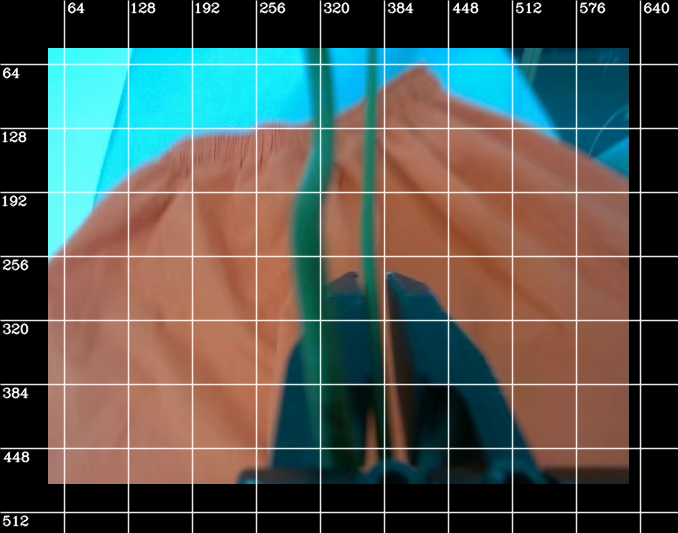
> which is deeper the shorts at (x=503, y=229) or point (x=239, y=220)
point (x=239, y=220)
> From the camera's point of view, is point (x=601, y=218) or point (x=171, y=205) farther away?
point (x=171, y=205)
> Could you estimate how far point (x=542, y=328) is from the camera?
7.1 in
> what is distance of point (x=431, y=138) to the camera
9.7 in
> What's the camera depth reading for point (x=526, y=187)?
8.2 in
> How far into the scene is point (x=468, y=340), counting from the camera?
2.7 in
